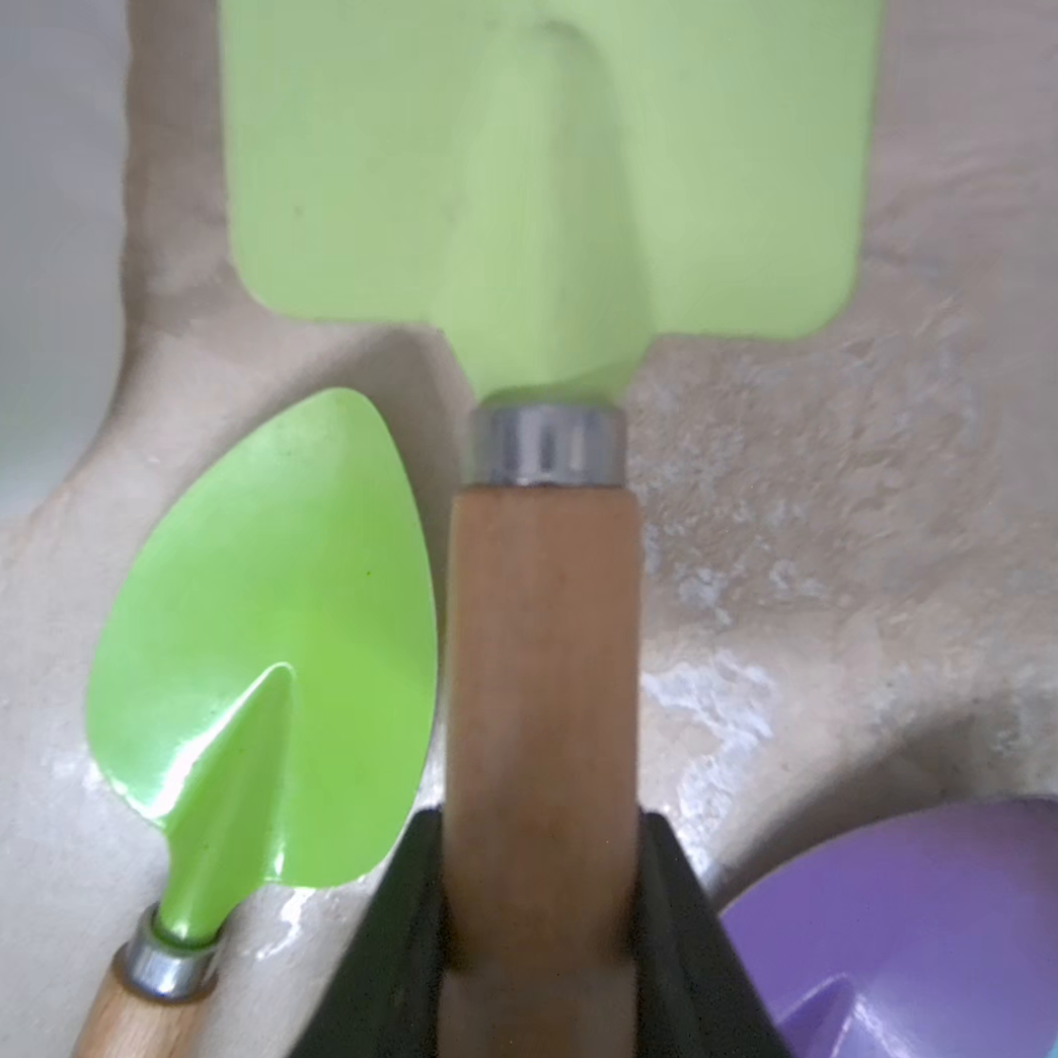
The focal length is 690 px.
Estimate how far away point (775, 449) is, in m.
0.15
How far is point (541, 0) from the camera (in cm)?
8.2
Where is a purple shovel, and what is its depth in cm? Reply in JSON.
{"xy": [910, 939], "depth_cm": 14.5}
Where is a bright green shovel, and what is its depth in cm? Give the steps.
Pixel: (261, 673)
Edges: (87, 728), (426, 748)
Size in pixels = √((426 - 87)² + (748 - 728)²) = 340 px
Physical size ≈ 7.3 cm
Distance = focal length · physical size / size in pixels = 690 · 7.3 / 340 = 14.8 cm
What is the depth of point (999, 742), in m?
0.15
